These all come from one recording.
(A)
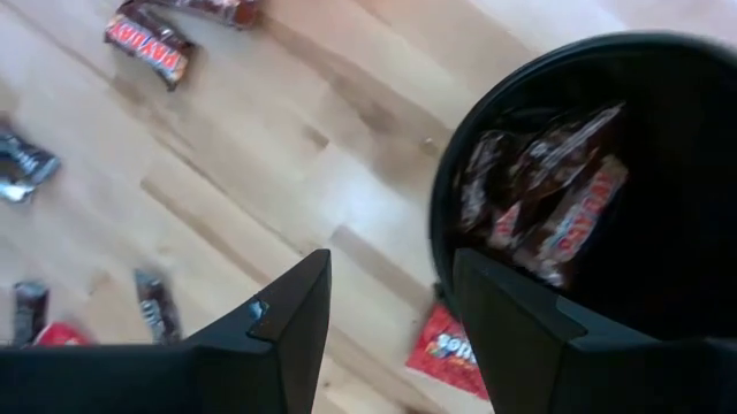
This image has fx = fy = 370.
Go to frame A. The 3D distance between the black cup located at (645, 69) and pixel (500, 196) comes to 3.5 in.
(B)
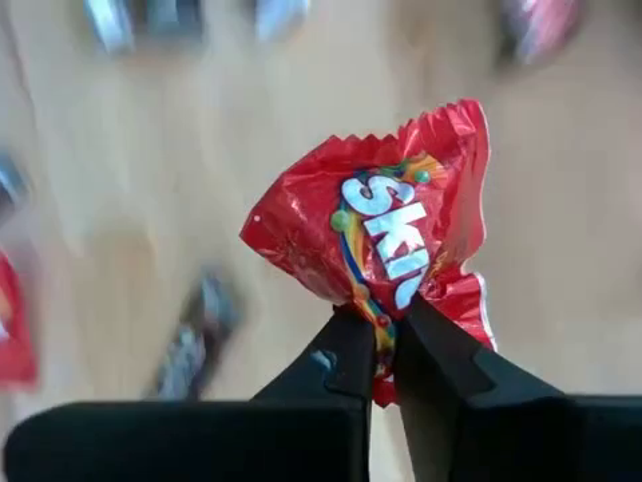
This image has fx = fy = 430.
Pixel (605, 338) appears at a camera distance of 7.0 in.
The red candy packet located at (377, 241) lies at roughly 3.6 in from the camera.
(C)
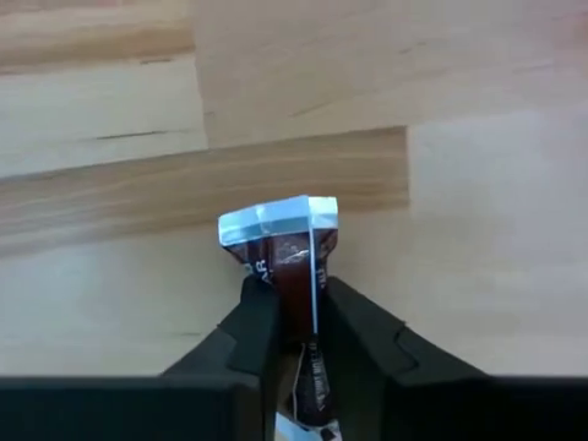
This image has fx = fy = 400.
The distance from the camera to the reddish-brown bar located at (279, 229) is 3.8 in.
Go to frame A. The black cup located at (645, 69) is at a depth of 6.4 in.
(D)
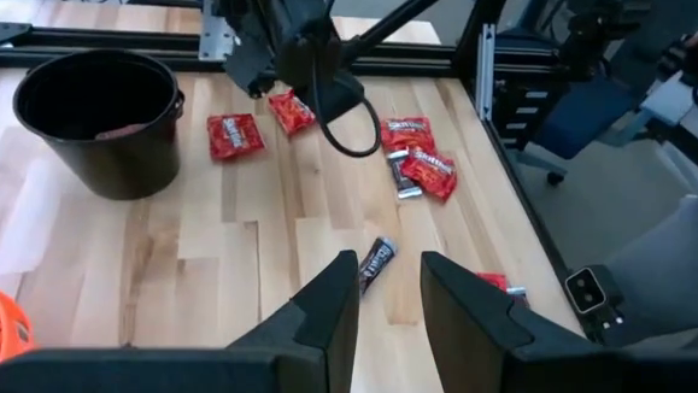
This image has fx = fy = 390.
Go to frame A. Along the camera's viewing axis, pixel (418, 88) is 10.4 in out.
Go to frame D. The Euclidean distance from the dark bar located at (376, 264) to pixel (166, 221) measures 9.7 in.
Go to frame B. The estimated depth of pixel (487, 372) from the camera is 2.5 in.
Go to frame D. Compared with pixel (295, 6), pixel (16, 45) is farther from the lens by 10.0 in.
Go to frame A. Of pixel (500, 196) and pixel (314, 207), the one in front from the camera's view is pixel (500, 196).
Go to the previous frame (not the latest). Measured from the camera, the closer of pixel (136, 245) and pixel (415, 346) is pixel (415, 346).
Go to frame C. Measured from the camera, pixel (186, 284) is 4.5 in away.
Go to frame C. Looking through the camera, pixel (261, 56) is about 4.0 in away.
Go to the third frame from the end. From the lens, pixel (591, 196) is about 7.1 in away.
